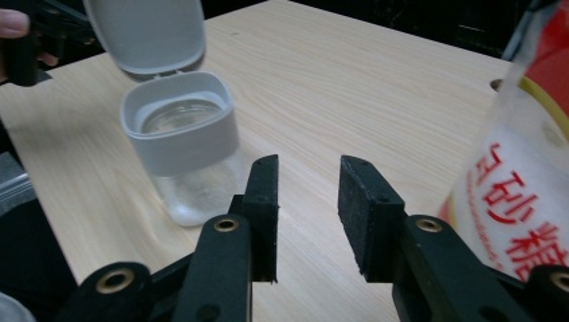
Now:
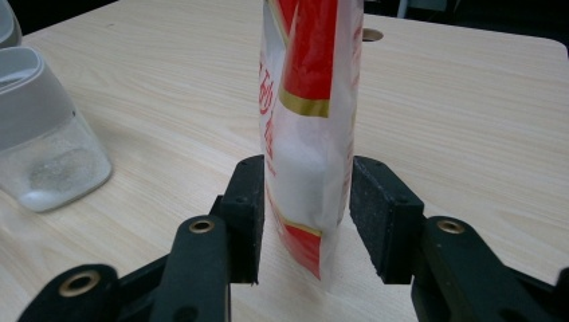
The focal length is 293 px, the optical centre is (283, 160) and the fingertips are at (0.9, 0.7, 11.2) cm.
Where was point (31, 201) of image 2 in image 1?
[178, 215]
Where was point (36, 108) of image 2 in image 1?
[217, 141]
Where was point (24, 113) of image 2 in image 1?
[208, 145]
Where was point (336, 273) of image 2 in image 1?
out of view
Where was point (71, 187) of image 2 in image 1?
[212, 208]
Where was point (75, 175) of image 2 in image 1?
[220, 198]
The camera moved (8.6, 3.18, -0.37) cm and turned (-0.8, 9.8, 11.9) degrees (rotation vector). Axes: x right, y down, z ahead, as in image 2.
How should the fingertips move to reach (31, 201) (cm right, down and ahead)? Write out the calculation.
Match in image 1: (178, 215)
Lens distortion: small
Without the rotation = (178, 215) rotated by (0.8, -9.8, -11.9) degrees = (133, 242)
Shift in x = 133 - 31 = 102 px
Pixels from centre = 133 - 283 = -150 px
Depth = (focal length * move right - pixels from centre * move ahead) / shift = (293 * 8.6 - (-150) * (-0.37)) / 102 = (2519.8 - 55.5) / 102 = 2464.3 / 102 = 24.2 cm
Right of the camera ≈ -21.1 cm
Down from the camera ≈ 3.4 cm
From the fingertips = (right, down, depth) - fingertips = (-21.1, 3.4, 24.2) - (0.9, 0.7, 11.2) = (-22.0, 2.7, 13.0) cm
Between the fingers? no
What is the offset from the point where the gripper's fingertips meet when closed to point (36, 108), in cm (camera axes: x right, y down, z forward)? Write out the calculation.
Match in image 1: (217, 141)
Lens distortion: small
Without the rotation = (217, 141) rotated by (0.8, -9.8, -11.9) degrees = (159, 156)
Shift in x = 159 - 36 = 123 px
Pixels from centre = 159 - 283 = -124 px
Depth = (focal length * move right - pixels from centre * move ahead) / shift = (293 * 8.6 - (-124) * (-0.37)) / 123 = (2519.8 - 45.88) / 123 = 2473.92 / 123 = 20.1 cm
Right of the camera ≈ -17.2 cm
Down from the camera ≈ -3.7 cm
From the fingertips = (right, down, depth) - fingertips = (-17.2, -3.7, 20.1) - (0.9, 0.7, 11.2) = (-18.1, -4.4, 8.9) cm
Between the fingers? no
